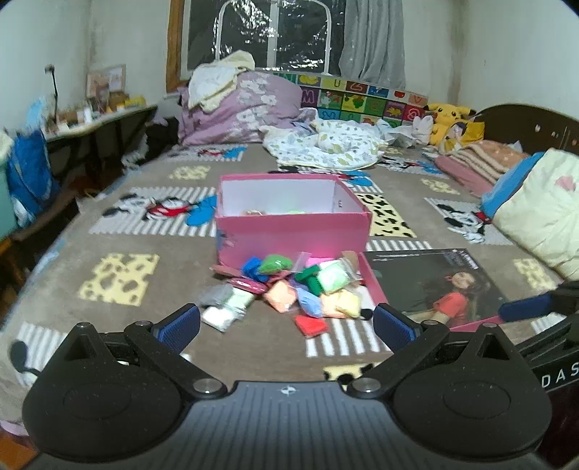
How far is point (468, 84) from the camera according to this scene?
151.8 cm

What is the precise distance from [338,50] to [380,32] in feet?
1.145

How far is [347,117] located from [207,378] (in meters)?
2.089

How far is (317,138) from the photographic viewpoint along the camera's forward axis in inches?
45.55

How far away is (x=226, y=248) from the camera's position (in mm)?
458

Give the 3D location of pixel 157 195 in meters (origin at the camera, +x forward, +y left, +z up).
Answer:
(0.739, 0.387, 0.135)

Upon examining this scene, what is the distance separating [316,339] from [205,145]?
3.992ft

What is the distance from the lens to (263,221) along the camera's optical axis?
1.451 ft

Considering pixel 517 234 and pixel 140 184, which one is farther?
pixel 140 184

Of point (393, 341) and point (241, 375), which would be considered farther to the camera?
point (241, 375)

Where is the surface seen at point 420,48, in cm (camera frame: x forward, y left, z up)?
(153.3, -104.7, 150.7)

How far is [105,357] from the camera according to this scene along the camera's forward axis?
0.061m

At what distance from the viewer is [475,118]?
4.600 ft

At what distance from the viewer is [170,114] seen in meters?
1.736

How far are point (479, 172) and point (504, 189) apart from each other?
0.298m

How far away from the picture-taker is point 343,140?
1123 mm

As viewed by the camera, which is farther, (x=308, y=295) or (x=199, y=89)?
(x=199, y=89)
